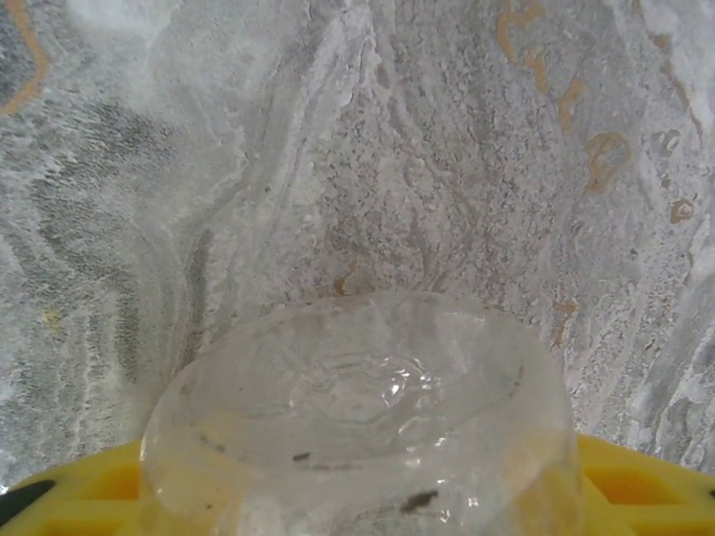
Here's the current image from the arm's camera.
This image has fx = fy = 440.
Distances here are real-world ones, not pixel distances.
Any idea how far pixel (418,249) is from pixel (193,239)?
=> Approximately 4.8 centimeters.
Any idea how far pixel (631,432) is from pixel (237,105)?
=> Approximately 15.1 centimeters.
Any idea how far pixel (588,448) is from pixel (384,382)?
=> Approximately 3.7 centimeters.
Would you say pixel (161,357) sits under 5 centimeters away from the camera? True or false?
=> False.
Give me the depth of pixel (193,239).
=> Approximately 8.3 centimeters.
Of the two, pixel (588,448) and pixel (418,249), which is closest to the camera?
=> Pixel (588,448).
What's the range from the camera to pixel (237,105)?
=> Approximately 8.0 centimeters.
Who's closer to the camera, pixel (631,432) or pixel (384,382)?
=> Pixel (384,382).
